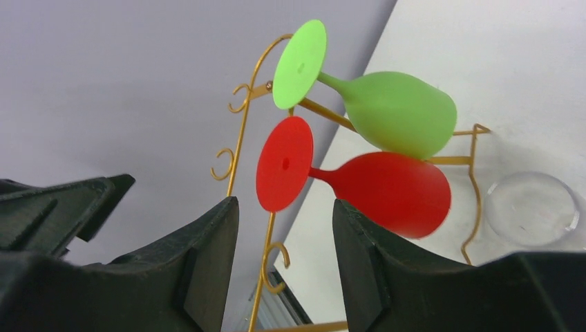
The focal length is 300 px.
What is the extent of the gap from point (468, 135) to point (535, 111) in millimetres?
85

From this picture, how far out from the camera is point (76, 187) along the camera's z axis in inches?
8.35

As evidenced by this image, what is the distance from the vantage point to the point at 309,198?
71.7 centimetres

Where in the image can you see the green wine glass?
(401, 114)

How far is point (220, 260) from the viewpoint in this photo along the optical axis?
0.106 metres

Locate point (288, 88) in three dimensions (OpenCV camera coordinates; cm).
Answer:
(-0.2, -6.3, 24.7)

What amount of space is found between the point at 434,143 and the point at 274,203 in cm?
16.6

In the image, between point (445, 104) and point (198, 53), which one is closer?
point (445, 104)

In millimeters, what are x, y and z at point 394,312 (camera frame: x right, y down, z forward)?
(22, 31, 62)

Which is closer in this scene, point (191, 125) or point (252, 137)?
point (191, 125)

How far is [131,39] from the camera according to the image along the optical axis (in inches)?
18.16

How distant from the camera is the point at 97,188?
217mm

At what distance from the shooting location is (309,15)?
58.1 cm

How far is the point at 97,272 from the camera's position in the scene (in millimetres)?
41

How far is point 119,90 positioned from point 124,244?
0.295 m

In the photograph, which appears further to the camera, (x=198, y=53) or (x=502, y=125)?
(x=198, y=53)

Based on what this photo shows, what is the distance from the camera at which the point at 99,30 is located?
1.438 ft

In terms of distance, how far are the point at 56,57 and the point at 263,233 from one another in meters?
0.521
